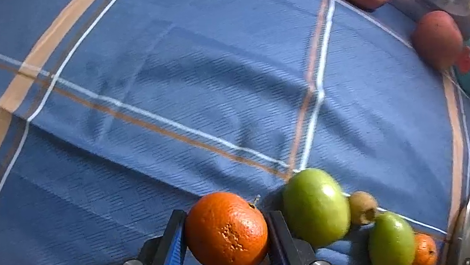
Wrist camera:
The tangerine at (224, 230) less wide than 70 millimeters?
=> Yes.
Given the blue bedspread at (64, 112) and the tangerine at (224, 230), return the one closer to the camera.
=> tangerine
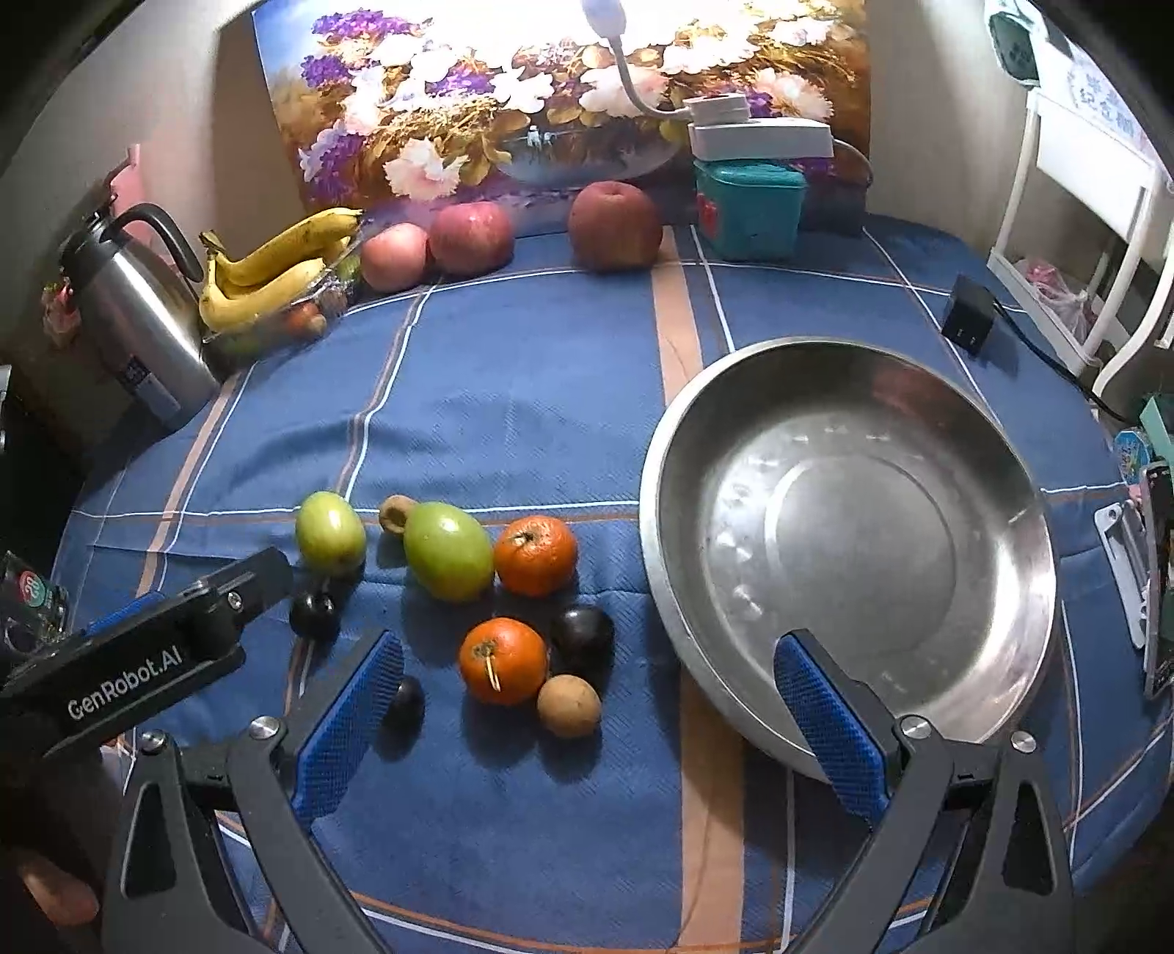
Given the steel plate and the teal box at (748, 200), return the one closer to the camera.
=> steel plate
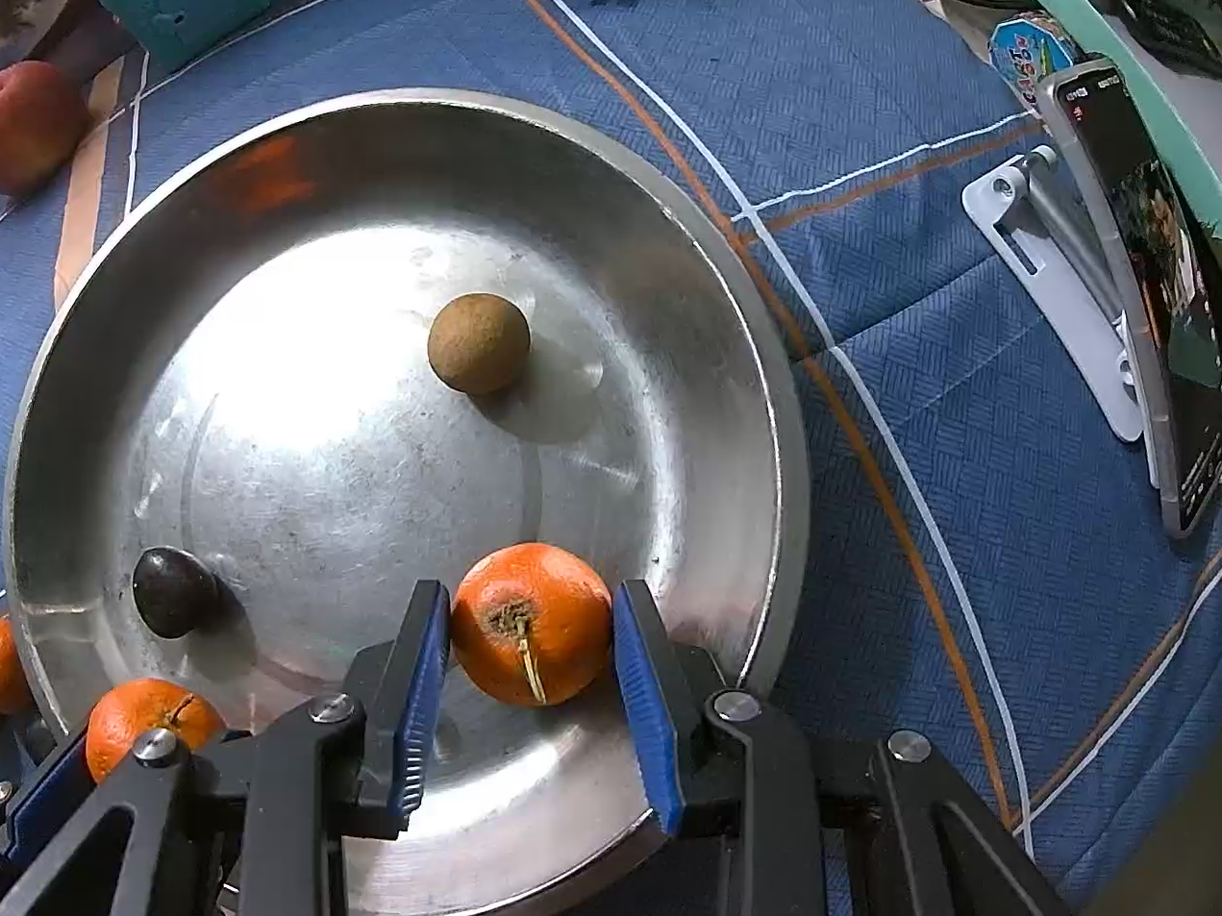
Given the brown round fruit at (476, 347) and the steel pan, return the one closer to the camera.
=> brown round fruit
